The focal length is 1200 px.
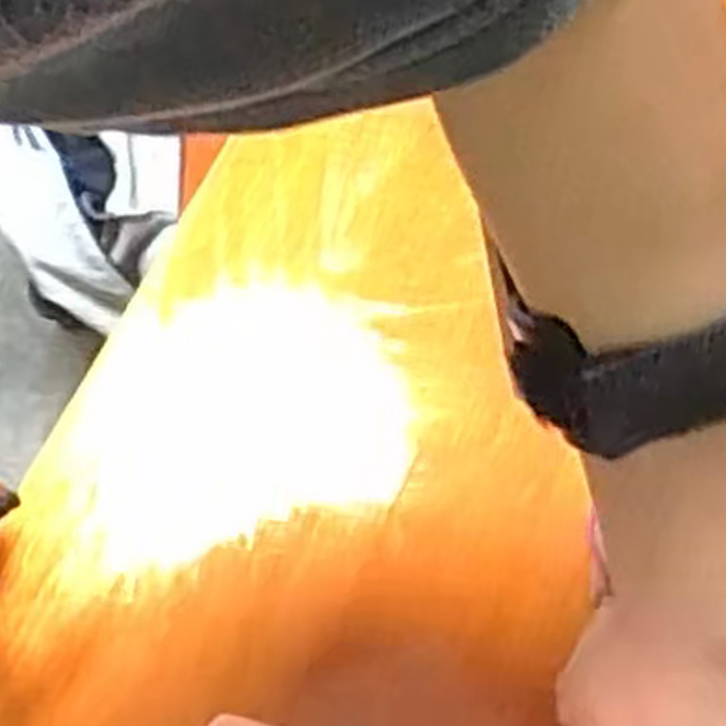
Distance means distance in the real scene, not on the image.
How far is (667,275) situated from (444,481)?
259mm

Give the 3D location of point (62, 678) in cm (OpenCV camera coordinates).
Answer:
(-11.0, 11.7, 46.6)

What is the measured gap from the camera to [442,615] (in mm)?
467

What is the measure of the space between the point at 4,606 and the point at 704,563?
289mm

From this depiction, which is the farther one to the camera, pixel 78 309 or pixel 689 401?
pixel 78 309

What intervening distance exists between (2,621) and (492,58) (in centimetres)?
33.6

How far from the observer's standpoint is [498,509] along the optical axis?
1.577 ft

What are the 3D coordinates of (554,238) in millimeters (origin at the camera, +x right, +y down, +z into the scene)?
(40, -26, 249)

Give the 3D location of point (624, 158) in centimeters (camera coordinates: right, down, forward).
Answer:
(5.1, -4.0, 23.0)

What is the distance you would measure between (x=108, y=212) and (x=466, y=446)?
48.0 cm

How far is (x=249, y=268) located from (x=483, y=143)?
304 millimetres

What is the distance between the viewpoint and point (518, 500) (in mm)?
480

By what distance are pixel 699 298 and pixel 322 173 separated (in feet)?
1.06

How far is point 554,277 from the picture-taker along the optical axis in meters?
0.26

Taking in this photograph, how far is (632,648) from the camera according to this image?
1.034 ft

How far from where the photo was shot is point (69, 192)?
0.89m

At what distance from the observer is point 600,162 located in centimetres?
23.2

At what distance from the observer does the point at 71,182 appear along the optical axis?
2.909 feet

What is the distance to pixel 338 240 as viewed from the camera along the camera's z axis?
1.757ft
